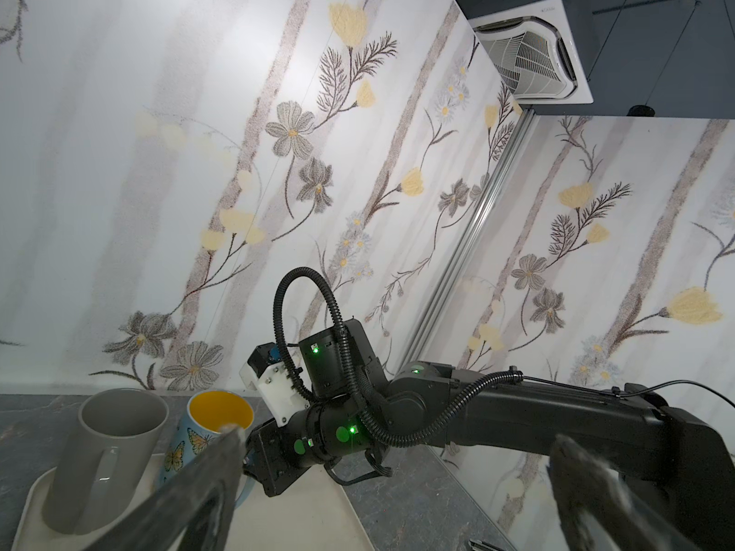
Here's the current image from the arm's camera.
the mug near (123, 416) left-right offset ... 320 mm left.
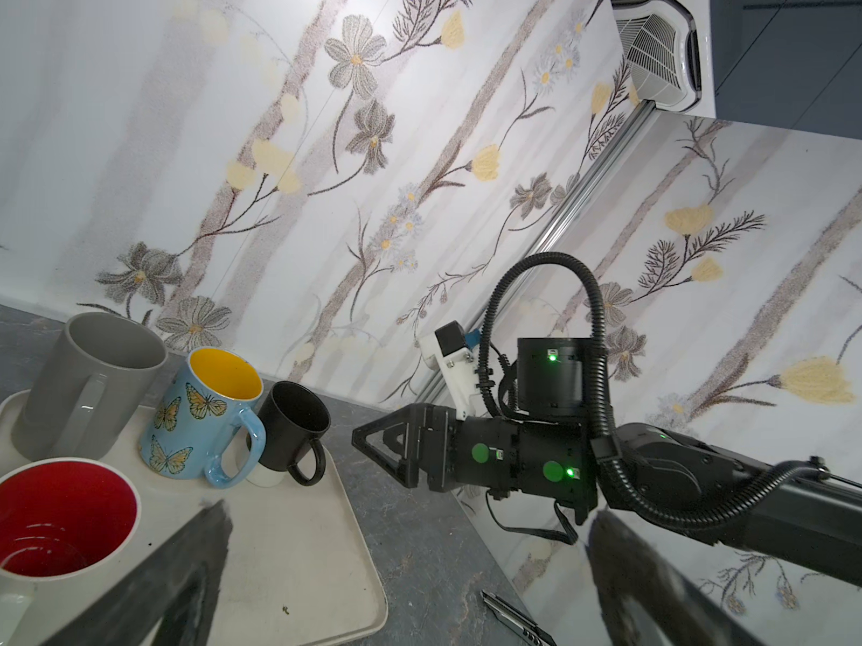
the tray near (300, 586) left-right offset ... 112 mm left.
